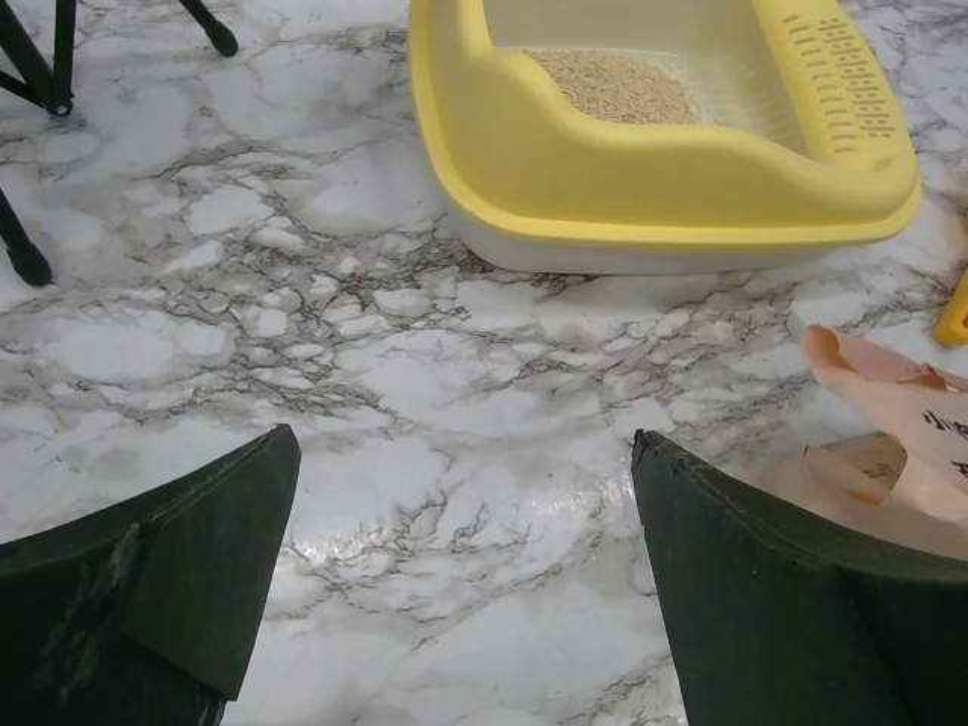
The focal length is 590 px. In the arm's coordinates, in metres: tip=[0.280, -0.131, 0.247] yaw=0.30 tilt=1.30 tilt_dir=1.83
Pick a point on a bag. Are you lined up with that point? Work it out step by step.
Bag: pixel (905, 498)
Where the gripper would land if lowered straight down: (420, 556)
Offset right in the picture ≈ 0.180 m
Offset up in the picture ≈ 0.004 m
Picture right, in the arm's axes = (cos(yaw), sin(yaw)) = (cos(0.30), sin(0.30)) = (0.955, 0.296)
Picture up, in the arm's axes = (-sin(yaw), cos(yaw)) = (-0.296, 0.955)
Move = offset right × picture right + offset up × picture up = 0.180 × (0.955, 0.296) + 0.004 × (-0.296, 0.955) = (0.171, 0.057) m
Target = tip + move = (0.280, -0.131) + (0.171, 0.057) = (0.451, -0.074) m
Distance to move = √(0.171² + 0.057²) = 0.180 m
Lined up (within 0.02 m)? 0.180 ≥ 0.02, so no
